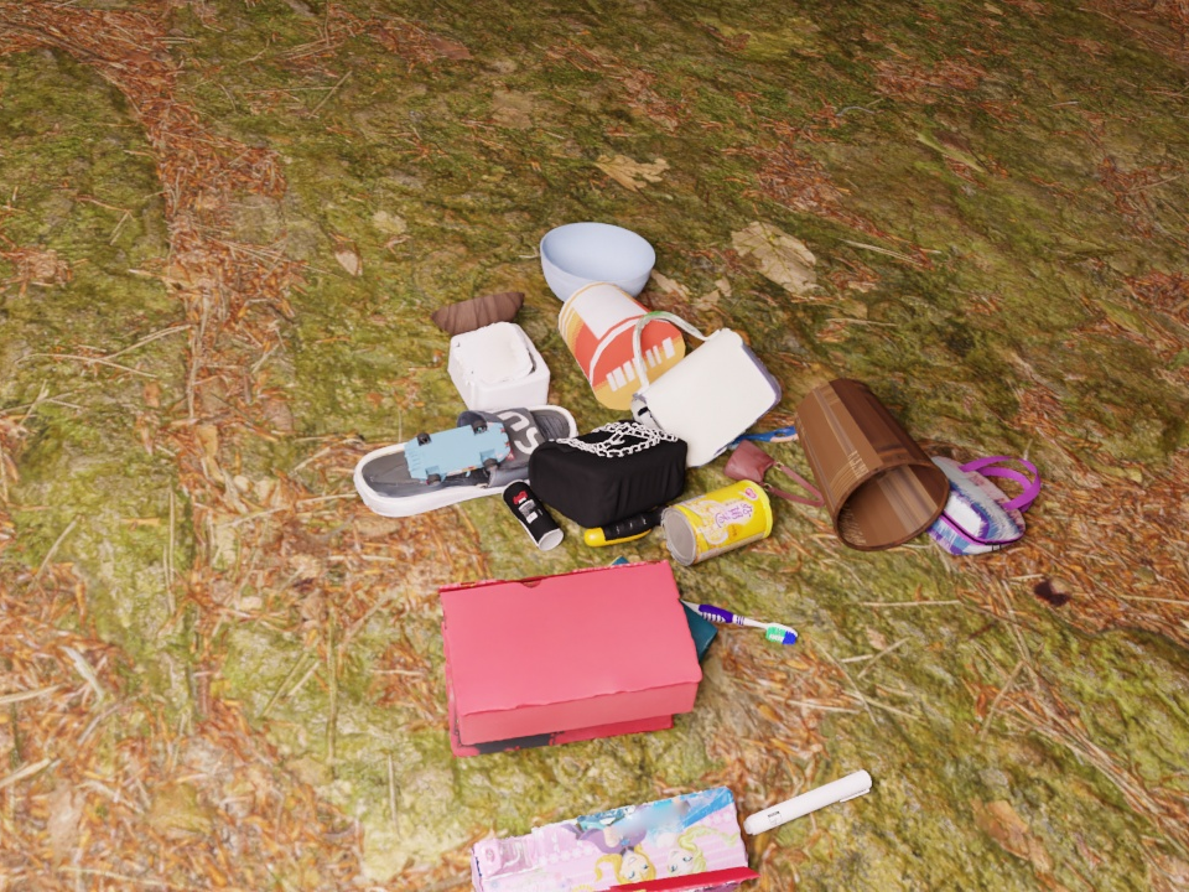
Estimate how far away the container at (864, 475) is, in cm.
128.4
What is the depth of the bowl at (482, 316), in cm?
139.1
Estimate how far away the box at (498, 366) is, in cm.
133.1
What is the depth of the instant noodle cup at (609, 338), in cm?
137.5
